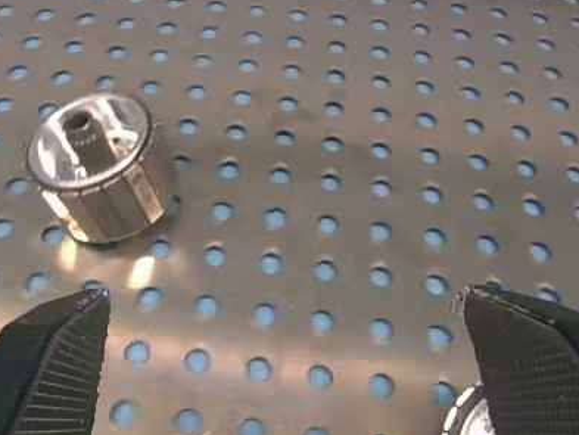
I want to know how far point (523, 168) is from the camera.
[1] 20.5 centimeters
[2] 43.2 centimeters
[1] 20.5 centimeters

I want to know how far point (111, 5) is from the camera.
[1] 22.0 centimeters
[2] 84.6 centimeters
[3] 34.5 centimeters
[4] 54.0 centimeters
[1] 22.0 centimeters

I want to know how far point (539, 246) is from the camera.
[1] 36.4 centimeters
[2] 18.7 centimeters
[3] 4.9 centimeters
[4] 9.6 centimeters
[2] 18.7 centimeters

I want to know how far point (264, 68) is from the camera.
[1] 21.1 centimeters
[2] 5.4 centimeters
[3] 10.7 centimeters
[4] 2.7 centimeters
[1] 21.1 centimeters

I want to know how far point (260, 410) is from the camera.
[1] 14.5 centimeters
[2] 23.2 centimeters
[1] 14.5 centimeters

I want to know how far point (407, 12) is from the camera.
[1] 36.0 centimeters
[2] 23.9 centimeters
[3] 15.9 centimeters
[2] 23.9 centimeters

